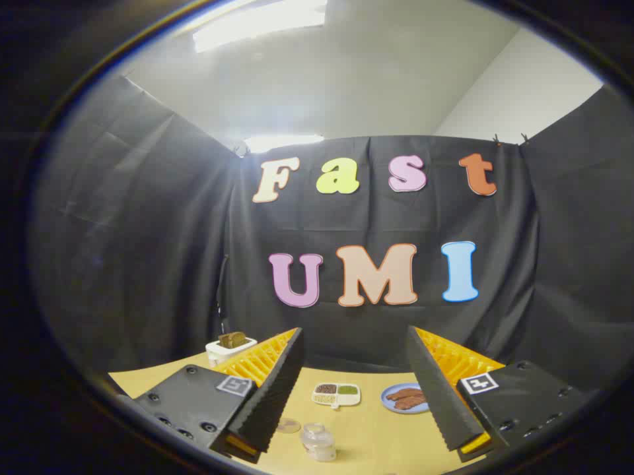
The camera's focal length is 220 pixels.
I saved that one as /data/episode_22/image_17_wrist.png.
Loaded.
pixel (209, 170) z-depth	50.7 inches
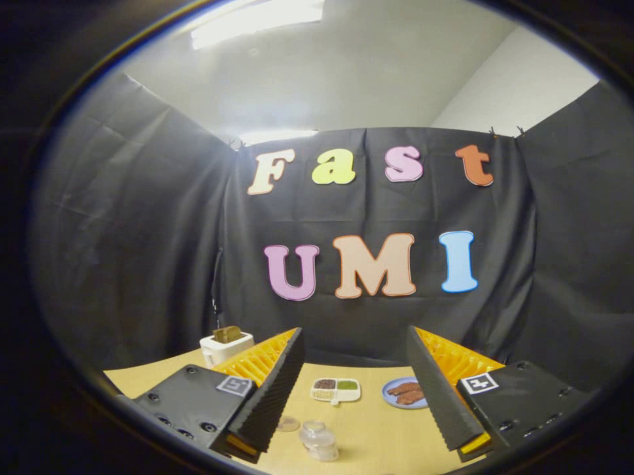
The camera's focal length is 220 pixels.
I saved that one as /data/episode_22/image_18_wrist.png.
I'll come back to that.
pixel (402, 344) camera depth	29.8 inches
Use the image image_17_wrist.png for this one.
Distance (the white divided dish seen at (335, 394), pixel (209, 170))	60.6 inches
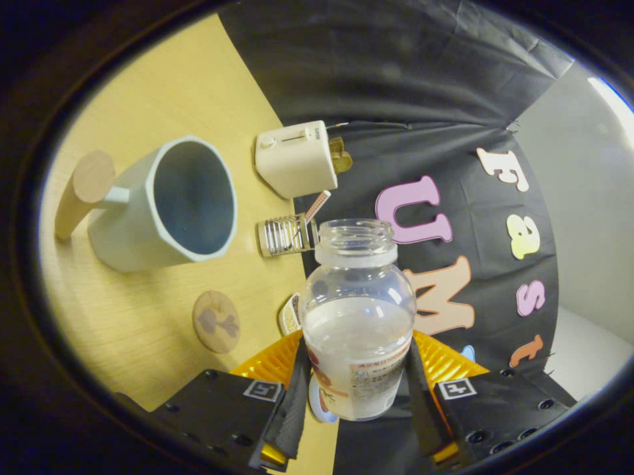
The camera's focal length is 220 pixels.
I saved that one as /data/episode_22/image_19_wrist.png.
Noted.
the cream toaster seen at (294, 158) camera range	16.7 inches
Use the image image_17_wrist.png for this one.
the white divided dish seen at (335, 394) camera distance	19.4 inches
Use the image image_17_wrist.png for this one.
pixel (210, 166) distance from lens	50.9 inches
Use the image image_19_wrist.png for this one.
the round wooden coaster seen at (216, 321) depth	7.6 inches
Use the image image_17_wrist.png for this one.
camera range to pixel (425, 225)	33.7 inches
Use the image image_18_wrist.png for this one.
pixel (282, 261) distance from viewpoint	41.2 inches
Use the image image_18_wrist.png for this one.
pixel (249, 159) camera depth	52.8 inches
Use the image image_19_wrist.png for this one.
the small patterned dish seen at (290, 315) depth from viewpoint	14.4 inches
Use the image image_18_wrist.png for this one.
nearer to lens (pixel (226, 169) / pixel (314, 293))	pixel (314, 293)
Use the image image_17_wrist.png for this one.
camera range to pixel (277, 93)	48.1 inches
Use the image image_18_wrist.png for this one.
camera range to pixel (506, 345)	21.6 inches
